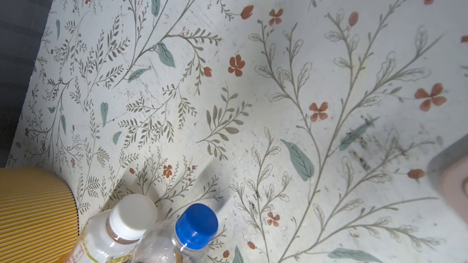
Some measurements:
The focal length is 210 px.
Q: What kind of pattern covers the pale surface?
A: Leafy sprigs and small flowers
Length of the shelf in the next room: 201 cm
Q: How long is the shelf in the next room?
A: 201 cm
Q: What is the depth value of the blue-cap bottle near <195, 225>?
A: 16.1 cm.
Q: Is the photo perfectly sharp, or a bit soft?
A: A bit soft and grainy
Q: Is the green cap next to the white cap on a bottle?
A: The cap next to the white one is blue, not green.
